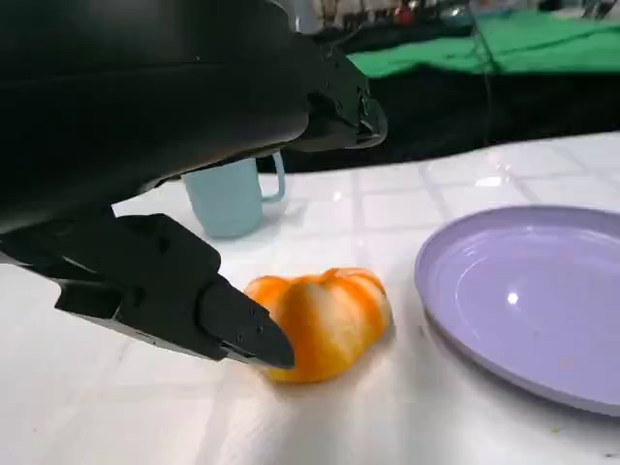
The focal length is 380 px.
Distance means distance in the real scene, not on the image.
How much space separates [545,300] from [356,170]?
12.19 inches

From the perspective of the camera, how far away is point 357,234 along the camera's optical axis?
37.3cm

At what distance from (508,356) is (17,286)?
0.432 metres

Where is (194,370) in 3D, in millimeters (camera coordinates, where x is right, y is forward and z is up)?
(-79, 249, -90)

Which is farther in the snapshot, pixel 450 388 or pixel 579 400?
pixel 450 388

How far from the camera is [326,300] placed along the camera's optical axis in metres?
0.223

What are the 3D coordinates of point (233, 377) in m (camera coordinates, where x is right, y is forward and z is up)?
(-0.051, 0.240, -0.091)

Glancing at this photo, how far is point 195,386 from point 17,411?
11.4 cm

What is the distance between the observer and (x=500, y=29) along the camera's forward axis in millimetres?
889

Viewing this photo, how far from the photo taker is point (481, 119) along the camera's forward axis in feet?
2.231

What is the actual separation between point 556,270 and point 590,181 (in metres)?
0.189

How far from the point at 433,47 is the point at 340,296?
697 mm

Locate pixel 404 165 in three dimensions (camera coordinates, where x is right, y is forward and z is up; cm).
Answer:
(12.0, 51.2, 9.3)

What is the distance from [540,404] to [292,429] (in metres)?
0.131

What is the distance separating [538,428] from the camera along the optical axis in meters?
0.186

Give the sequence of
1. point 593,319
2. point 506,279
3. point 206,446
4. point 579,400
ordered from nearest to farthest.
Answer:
point 579,400, point 206,446, point 593,319, point 506,279

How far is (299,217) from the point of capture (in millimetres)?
421

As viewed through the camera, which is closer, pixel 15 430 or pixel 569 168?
pixel 15 430

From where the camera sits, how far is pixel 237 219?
387 mm

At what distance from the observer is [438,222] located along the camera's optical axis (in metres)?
0.373

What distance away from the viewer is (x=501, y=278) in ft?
0.917

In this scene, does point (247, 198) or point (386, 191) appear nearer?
point (247, 198)

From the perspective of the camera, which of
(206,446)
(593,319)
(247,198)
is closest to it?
(206,446)
